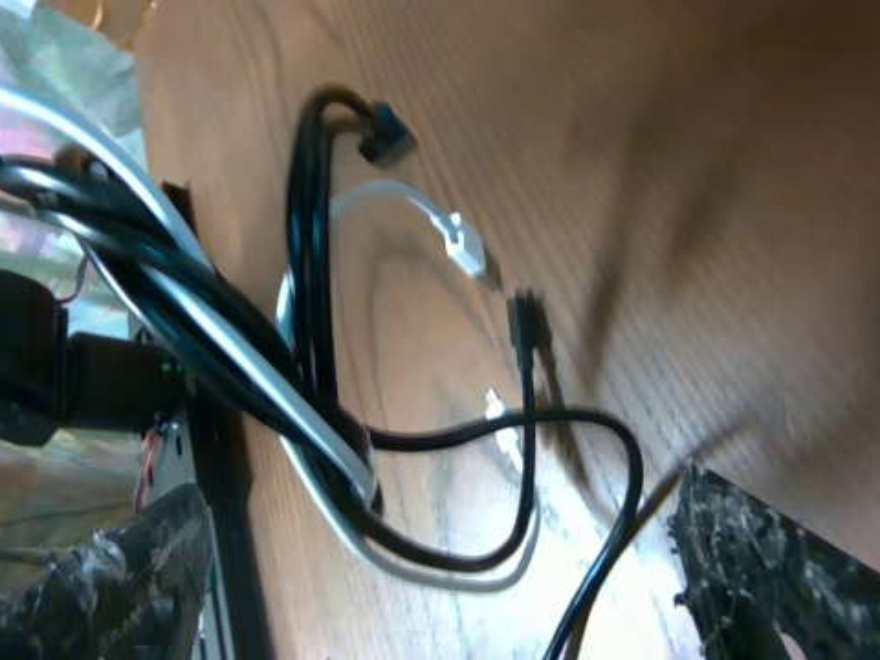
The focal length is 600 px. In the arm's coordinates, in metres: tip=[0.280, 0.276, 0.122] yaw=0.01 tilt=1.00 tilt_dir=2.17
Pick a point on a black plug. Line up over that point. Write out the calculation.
Black plug: at (385, 145)
Spot straight below the gripper: (697, 545)
Gap right in the picture ≈ -0.141 m
Gap up in the picture ≈ 0.215 m
Picture right, in the arm's axes = (cos(yaw), sin(yaw)) = (cos(0.01), sin(0.01)) = (1.000, 0.010)
Picture up, in the arm's axes = (-sin(yaw), cos(yaw)) = (-0.010, 1.000)
Move = gap right × picture right + gap up × picture up = -0.141 × (1.000, 0.010) + 0.215 × (-0.010, 1.000) = (-0.143, 0.214) m
New position = tip + move = (0.280, 0.276) + (-0.143, 0.214) = (0.137, 0.490) m
Distance to move = √((-0.143)² + 0.214²) = 0.257 m
Lined up already (within 0.02 m)? 0.257 ≥ 0.02, so no
